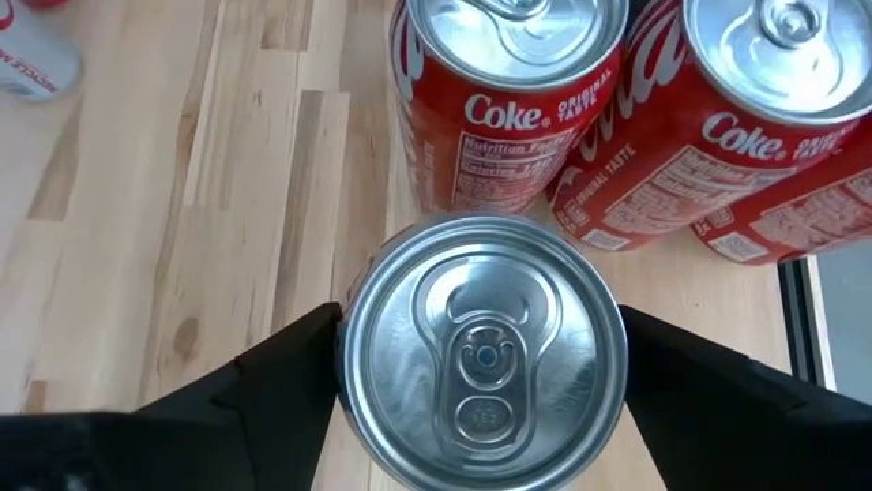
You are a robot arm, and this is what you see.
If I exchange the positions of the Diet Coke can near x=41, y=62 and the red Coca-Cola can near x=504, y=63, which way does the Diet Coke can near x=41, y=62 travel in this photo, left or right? right
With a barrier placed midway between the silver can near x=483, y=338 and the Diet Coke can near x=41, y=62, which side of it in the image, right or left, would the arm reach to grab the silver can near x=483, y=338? right
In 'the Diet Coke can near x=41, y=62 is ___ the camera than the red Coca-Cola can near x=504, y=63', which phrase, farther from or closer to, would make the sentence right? farther from
